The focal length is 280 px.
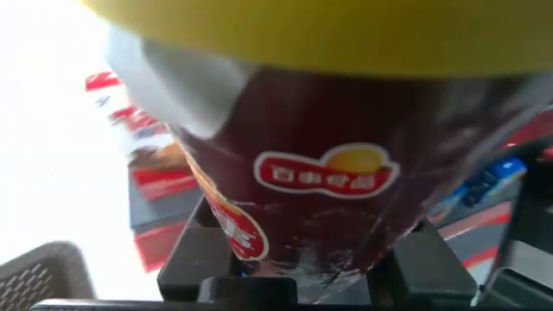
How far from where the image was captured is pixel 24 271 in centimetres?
29.6

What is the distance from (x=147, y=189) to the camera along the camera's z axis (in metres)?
0.27

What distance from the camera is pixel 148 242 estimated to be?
0.26m

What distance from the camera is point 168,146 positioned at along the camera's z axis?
25.8cm

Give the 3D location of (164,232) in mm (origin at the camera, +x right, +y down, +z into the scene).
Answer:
(-106, 70, 265)

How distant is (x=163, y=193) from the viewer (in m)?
0.28

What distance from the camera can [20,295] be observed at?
296 mm

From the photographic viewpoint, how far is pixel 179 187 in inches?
10.95

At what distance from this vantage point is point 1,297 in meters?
0.29

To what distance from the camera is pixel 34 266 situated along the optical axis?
0.30 m

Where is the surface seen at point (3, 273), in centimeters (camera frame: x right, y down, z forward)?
(-28.0, 11.7, 28.5)
